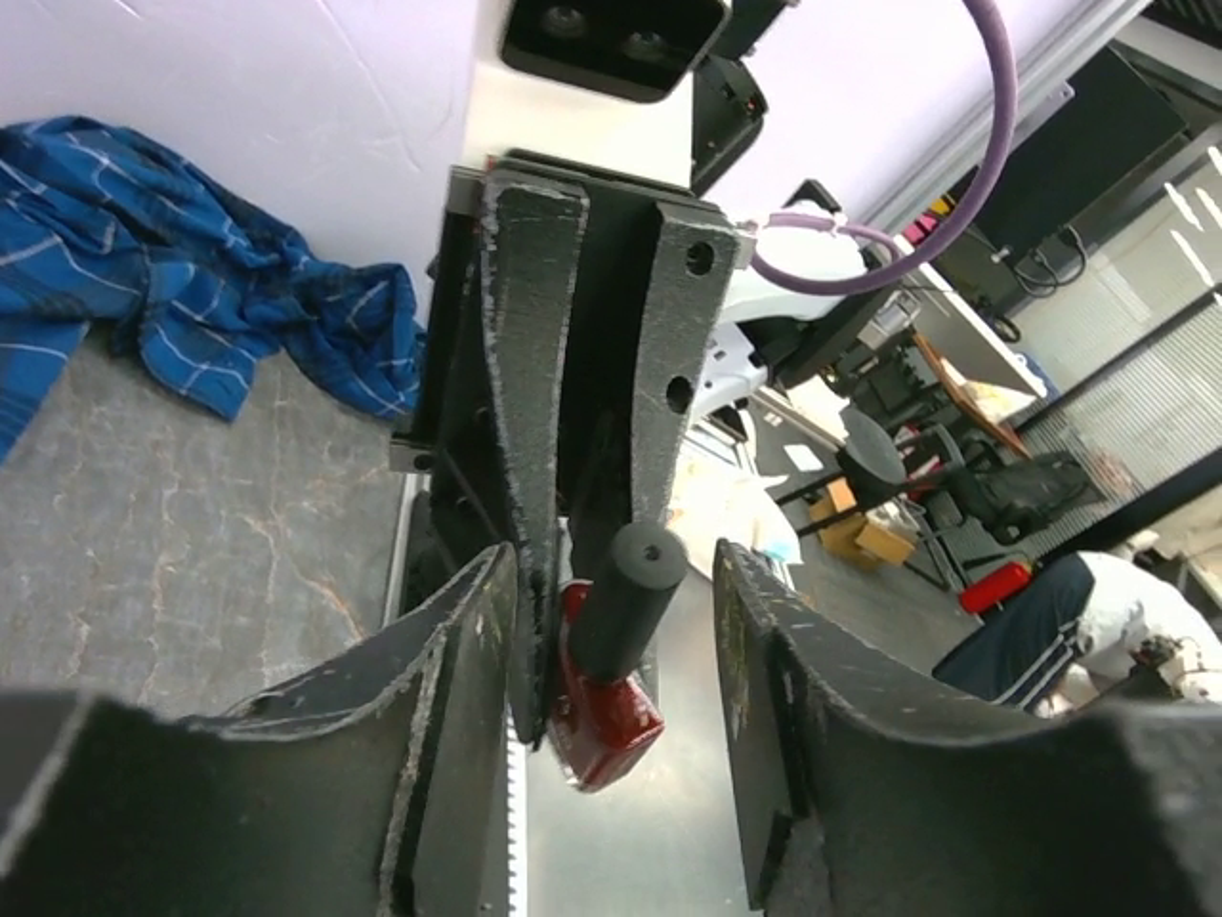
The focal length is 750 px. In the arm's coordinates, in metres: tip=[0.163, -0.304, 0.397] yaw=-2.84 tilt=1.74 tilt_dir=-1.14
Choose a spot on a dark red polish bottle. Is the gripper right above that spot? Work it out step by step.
Dark red polish bottle: pixel (608, 711)
Spot straight below the gripper: (562, 603)
Error right in the image ~ 0.017 m
Error up in the image ~ -0.017 m
Image right, in the arm's axes = (cos(yaw), sin(yaw)) = (cos(-2.84), sin(-2.84)) = (-0.955, -0.297)
Image up, in the arm's axes = (-sin(yaw), cos(yaw)) = (0.297, -0.955)
Move = error right * image right + error up * image up = 0.017 * (-0.955, -0.297) + (-0.017) * (0.297, -0.955) = (-0.021, 0.011) m
New position = tip + move = (0.163, -0.304) + (-0.021, 0.011) = (0.142, -0.293) m
Length of the move = sqrt((-0.021)**2 + 0.011**2) = 0.024 m
Lined up (within 0.02 m)? 0.024 >= 0.02, so no
